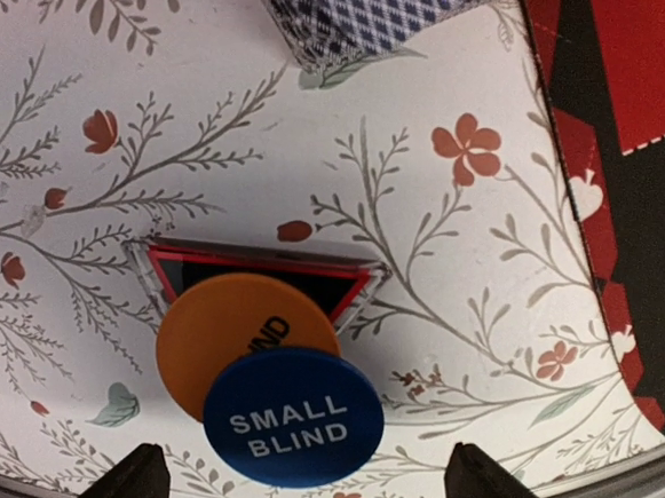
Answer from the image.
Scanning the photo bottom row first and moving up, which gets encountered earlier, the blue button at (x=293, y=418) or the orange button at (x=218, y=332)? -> the blue button
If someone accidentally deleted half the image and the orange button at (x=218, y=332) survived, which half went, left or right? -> right
